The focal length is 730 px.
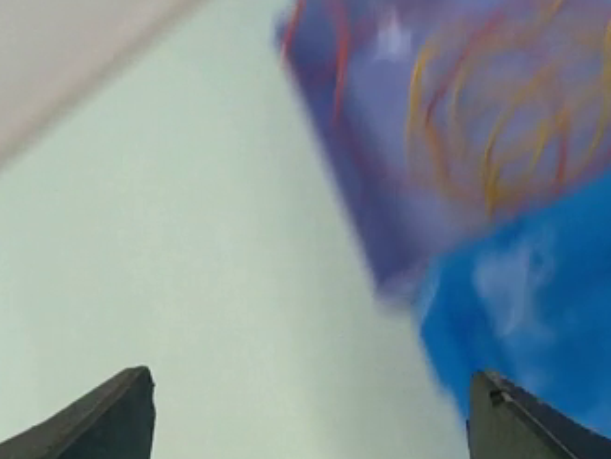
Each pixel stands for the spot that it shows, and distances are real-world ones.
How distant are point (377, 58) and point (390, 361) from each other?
17.6cm

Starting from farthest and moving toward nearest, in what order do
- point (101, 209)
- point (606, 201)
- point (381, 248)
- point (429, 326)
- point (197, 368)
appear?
point (101, 209), point (197, 368), point (381, 248), point (429, 326), point (606, 201)

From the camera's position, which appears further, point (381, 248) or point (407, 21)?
point (407, 21)

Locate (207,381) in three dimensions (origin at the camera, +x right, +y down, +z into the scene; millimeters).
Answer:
(-63, 97, 457)

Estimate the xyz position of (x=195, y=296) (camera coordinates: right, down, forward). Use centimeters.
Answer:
(-7.2, 4.4, 47.6)

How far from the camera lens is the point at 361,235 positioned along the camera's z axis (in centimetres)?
34.6

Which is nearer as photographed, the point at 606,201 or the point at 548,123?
the point at 606,201

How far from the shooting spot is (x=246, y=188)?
47.3 centimetres

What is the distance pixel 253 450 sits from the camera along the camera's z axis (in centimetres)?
42.9

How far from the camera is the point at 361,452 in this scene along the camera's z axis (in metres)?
0.39

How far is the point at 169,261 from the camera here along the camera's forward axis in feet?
1.62

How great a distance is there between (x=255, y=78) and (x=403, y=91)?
0.371 feet

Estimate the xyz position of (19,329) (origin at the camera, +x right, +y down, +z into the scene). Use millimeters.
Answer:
(-222, 78, 559)

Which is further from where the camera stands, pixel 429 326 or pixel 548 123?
pixel 548 123

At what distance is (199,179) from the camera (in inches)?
19.48

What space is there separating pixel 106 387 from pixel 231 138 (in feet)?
1.22

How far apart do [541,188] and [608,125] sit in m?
0.04

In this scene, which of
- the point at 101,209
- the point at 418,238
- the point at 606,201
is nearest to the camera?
the point at 606,201

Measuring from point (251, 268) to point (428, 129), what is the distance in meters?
0.14

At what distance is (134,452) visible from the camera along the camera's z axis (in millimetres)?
130

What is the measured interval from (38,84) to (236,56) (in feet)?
0.62

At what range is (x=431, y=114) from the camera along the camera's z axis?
409 millimetres

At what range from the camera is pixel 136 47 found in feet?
1.82
